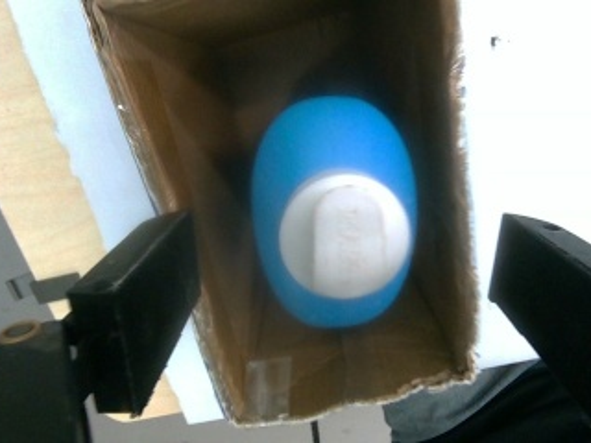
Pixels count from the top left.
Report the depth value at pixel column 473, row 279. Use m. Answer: Somewhere near 0.131 m.
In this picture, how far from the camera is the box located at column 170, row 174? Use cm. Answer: Roughly 12.9 cm from the viewpoint.
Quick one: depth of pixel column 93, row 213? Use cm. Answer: Approximately 30.4 cm.
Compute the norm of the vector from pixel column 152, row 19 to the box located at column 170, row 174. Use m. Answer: Best guess: 0.053 m.
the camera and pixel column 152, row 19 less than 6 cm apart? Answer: no
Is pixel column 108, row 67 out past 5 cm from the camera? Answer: yes
